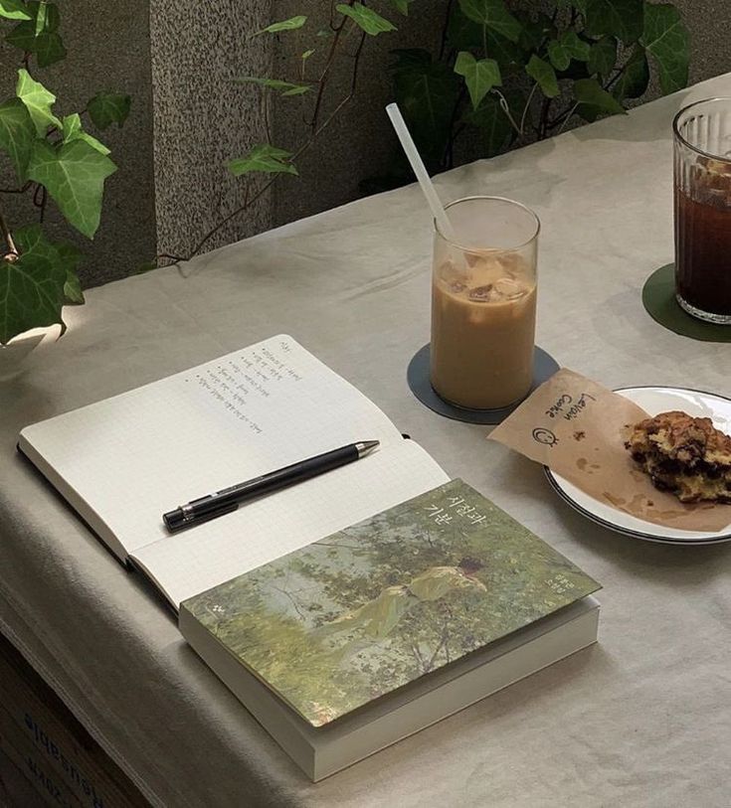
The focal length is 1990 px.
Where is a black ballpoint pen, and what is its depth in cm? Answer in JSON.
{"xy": [264, 486], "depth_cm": 121.5}
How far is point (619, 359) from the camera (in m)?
1.382
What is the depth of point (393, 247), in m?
1.507
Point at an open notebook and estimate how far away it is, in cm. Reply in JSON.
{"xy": [221, 454], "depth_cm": 125.0}
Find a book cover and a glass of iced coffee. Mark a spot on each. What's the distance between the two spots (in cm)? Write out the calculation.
Book cover: pixel (389, 599), depth ≈ 111.5 cm
Glass of iced coffee: pixel (483, 302), depth ≈ 128.0 cm
Offset in the image plane ≈ 18.6 cm
Depth offset = 128.0 − 111.5 = 16.5 cm
Distance = √(offset in the image plane² + depth offset²) = √(18.6² + 16.5²) = 24.9 cm
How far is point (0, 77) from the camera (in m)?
1.595
